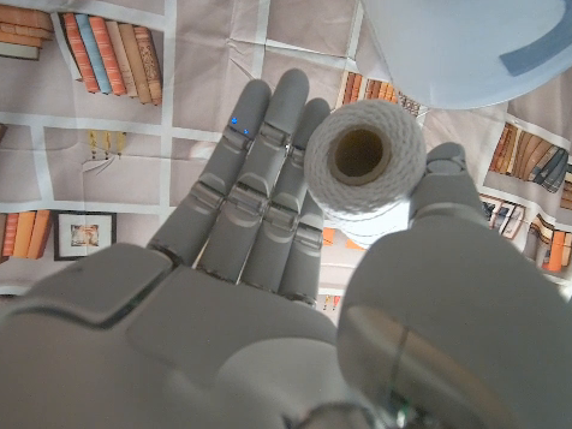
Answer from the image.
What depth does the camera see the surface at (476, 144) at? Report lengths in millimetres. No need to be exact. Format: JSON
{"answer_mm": 639}
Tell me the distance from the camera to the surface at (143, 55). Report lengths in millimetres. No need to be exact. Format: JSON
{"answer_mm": 438}
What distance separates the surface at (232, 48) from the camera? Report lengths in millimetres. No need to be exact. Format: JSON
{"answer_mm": 467}
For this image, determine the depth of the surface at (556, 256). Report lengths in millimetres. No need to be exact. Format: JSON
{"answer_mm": 779}
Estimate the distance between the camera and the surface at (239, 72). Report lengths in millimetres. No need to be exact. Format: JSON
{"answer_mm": 479}
